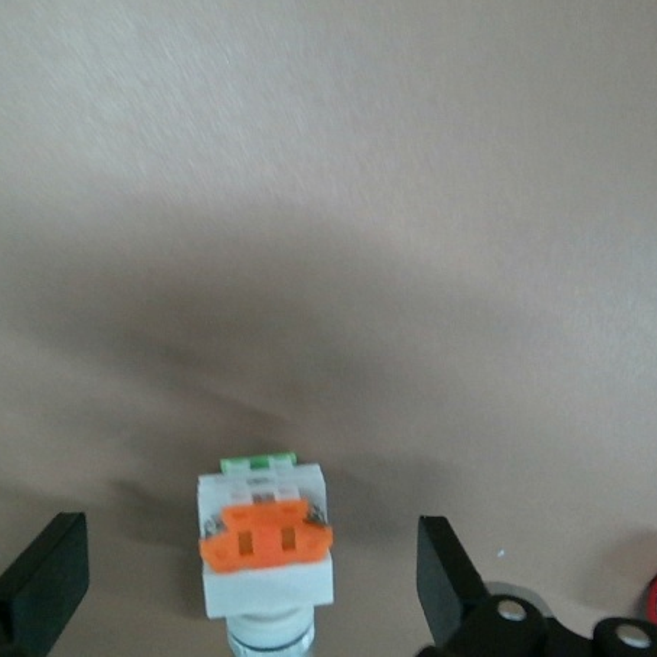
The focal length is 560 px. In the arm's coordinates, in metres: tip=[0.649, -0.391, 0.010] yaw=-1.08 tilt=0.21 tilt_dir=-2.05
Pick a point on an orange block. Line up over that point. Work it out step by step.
Orange block: pixel (265, 539)
Going straight down, the gripper lands at: (254, 528)
Offset right in the image ≈ 0.002 m
Offset up in the image ≈ 0.004 m
Image right, in the arm's axes = (cos(yaw), sin(yaw)) = (cos(-1.08), sin(-1.08)) = (0.471, -0.882)
Image up, in the arm's axes = (-sin(yaw), cos(yaw)) = (0.882, 0.471)
Move = offset right × image right + offset up × image up = 0.002 × (0.471, -0.882) + 0.004 × (0.882, 0.471) = (0.004, 0.000) m
New position = tip + move = (0.649, -0.391) + (0.004, 0.000) = (0.653, -0.391) m
Distance to move = √(0.004² + 0.000²) = 0.004 m
Lined up before the move (within 0.02 m)? 0.004 < 0.02, so yes
